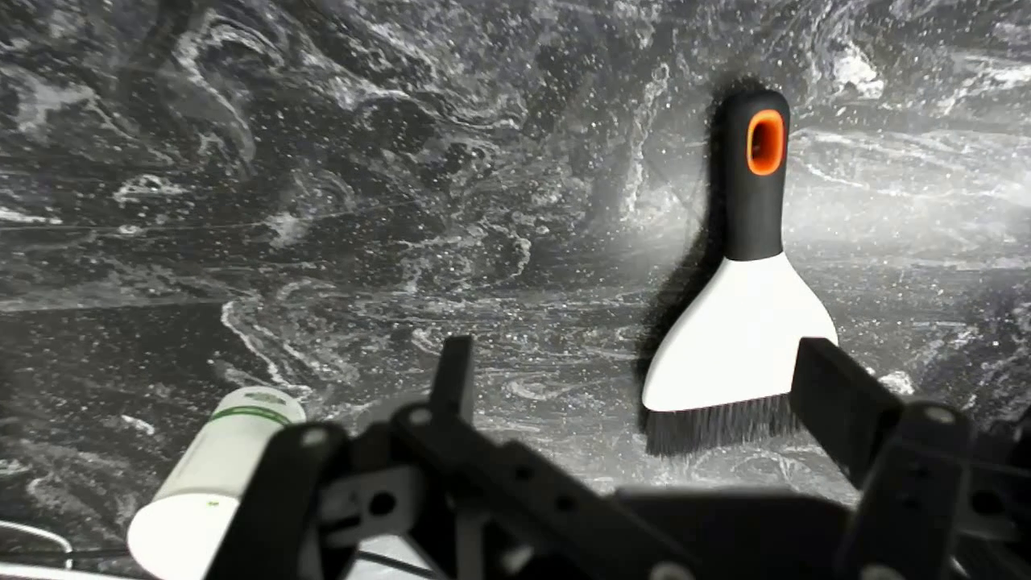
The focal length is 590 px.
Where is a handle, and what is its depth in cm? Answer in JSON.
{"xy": [757, 111], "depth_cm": 33.5}
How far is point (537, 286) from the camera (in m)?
0.410
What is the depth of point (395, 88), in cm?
33.0
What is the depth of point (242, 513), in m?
0.089
